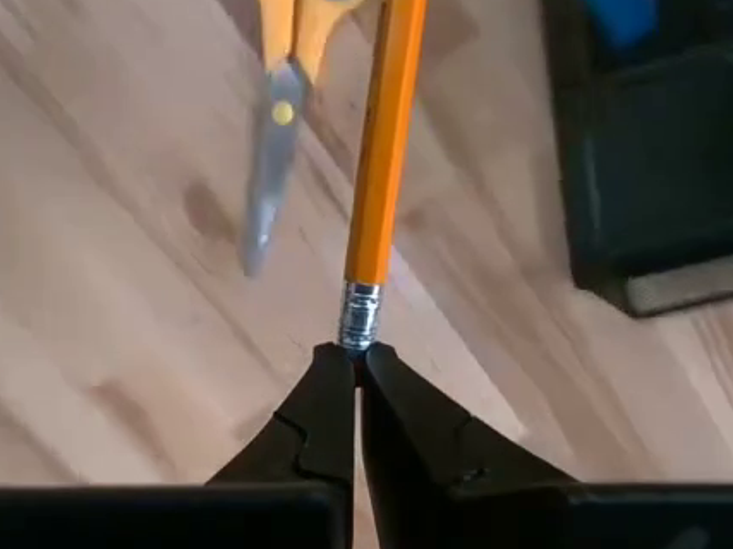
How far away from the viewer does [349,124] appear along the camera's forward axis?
259 mm

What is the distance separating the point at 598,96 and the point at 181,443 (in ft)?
0.889

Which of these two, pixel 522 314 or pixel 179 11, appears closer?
pixel 179 11

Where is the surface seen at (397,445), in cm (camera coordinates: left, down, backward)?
(-0.4, 2.2, -7.4)

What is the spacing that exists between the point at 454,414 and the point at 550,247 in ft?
0.759

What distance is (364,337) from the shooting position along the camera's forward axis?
0.102 metres

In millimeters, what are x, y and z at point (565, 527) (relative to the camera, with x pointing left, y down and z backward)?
(-13, 16, -38)

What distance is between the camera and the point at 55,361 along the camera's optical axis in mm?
268

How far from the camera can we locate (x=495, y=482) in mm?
59

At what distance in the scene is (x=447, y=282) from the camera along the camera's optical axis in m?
0.288

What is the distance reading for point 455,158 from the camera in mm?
271

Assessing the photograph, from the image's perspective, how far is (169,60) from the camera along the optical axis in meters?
0.240

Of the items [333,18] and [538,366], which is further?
[538,366]

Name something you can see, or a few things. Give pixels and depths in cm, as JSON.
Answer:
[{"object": "orange-handled scissors", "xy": [296, 64], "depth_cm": 24.8}, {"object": "orange pencil", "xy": [385, 132], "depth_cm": 9.6}]

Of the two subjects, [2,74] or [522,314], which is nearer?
[2,74]

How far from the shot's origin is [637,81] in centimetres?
27.2

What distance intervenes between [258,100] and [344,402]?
202 millimetres

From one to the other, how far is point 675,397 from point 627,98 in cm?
16.8
